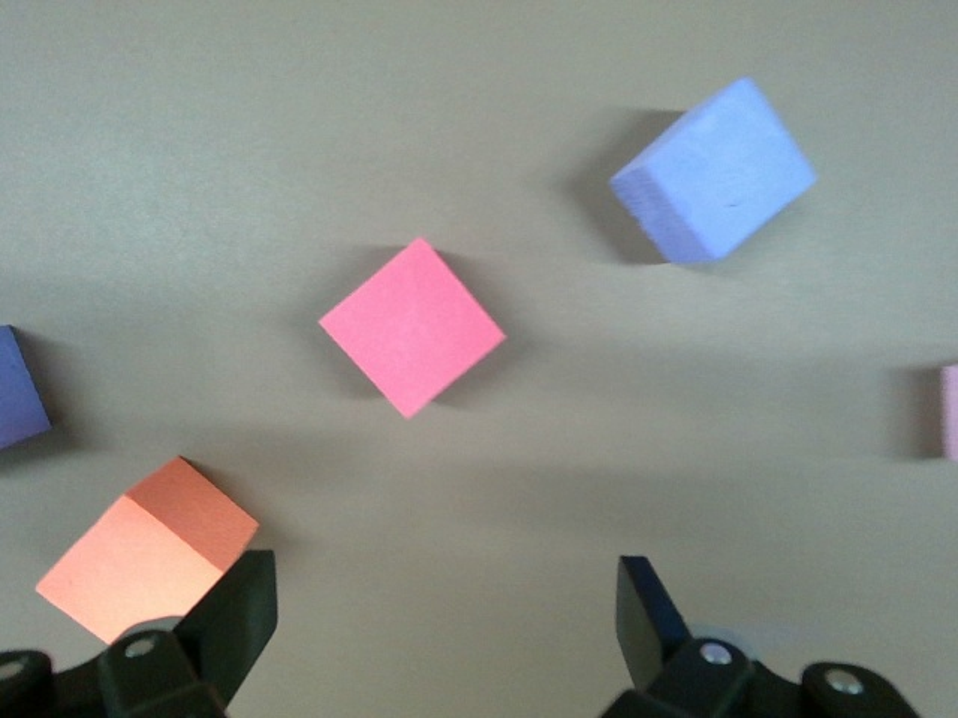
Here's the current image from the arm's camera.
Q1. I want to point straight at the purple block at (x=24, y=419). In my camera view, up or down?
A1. up

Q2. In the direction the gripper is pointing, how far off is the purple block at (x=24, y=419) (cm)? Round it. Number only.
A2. 13

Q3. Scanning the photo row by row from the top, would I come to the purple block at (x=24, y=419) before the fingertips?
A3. yes

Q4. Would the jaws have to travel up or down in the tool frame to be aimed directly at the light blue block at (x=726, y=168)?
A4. up

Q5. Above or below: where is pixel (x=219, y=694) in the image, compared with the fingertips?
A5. below

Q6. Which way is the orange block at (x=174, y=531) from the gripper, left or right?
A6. left

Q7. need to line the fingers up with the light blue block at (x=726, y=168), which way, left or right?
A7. right

